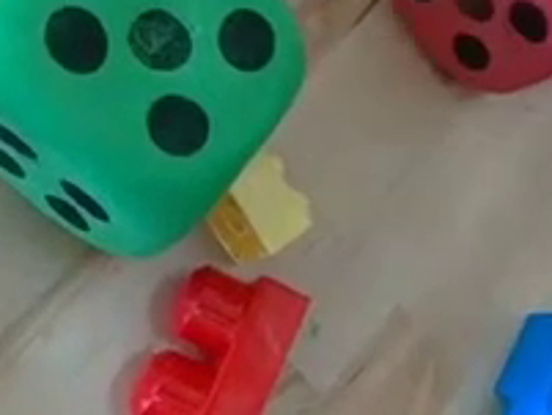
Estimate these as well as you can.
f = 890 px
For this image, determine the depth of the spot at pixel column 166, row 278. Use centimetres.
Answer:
31.0 cm
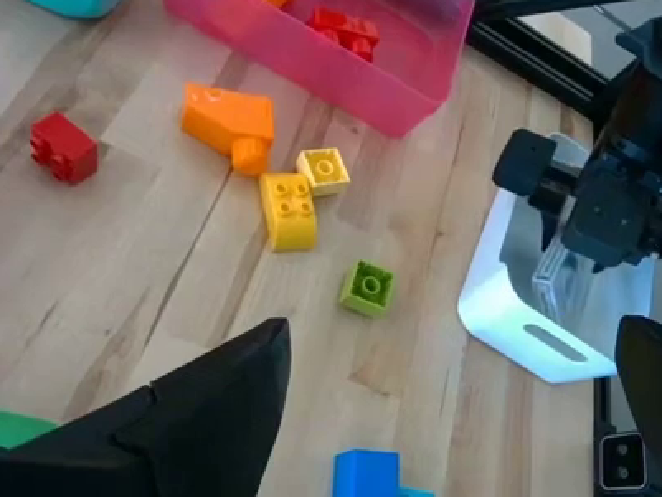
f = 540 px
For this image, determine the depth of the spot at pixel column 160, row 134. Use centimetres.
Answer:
41.2 cm
